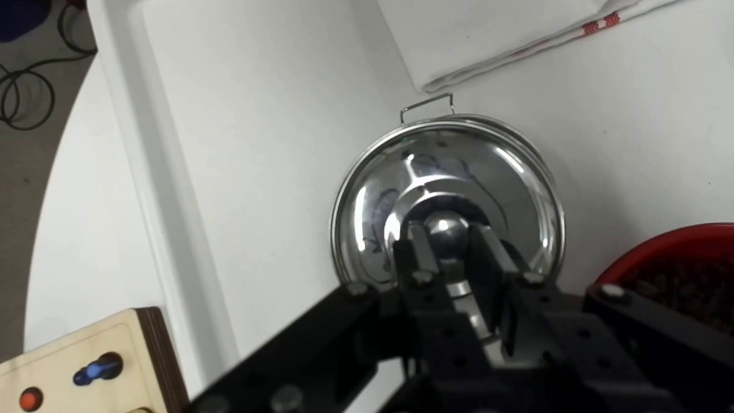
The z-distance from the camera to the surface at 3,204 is 1130 mm.
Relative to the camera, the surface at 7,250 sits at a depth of 1102 mm.
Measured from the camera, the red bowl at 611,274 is 225 mm away.
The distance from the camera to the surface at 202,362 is 269 mm.
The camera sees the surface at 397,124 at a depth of 304 mm.
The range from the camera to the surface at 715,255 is 244 mm.
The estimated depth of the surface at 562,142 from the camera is 291 mm.
